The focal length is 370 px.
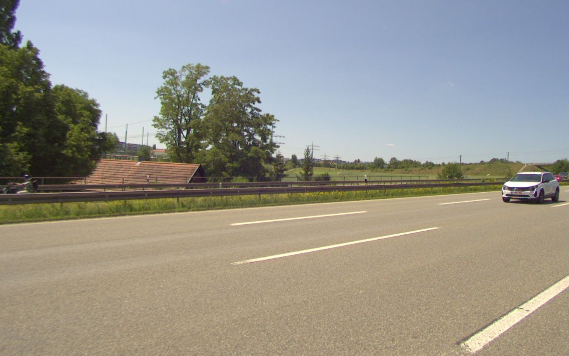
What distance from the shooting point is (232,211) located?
13915 millimetres

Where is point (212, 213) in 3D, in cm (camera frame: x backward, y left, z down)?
(-1310, 250, 121)

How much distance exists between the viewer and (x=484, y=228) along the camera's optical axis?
990cm

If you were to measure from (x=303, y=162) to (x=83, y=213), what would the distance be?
116 ft

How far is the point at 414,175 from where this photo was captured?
53.8 m

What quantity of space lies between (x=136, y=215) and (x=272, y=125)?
93.7ft

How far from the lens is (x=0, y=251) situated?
700cm

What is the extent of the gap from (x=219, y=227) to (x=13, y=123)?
89.2 feet

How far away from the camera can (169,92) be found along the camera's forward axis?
49.2 metres

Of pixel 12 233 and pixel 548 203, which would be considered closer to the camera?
pixel 12 233

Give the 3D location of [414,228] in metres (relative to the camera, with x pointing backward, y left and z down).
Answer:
(-10.04, -3.51, 1.31)

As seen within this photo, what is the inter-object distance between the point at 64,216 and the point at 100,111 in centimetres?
3875

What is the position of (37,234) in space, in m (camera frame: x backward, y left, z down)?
(-8.84, 5.80, 1.27)

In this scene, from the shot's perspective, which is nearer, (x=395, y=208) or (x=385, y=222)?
(x=385, y=222)

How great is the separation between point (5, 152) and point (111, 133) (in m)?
21.8

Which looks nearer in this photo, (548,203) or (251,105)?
(548,203)

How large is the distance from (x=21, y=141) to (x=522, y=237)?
3151 centimetres

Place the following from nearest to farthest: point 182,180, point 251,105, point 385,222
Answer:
point 385,222 → point 182,180 → point 251,105

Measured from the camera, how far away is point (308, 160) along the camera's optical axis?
1815 inches

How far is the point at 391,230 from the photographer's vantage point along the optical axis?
9.62m

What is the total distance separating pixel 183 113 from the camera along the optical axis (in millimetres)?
53101

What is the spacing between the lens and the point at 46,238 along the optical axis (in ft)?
27.3

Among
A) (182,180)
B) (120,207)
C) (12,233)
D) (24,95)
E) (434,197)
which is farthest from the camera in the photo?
(182,180)
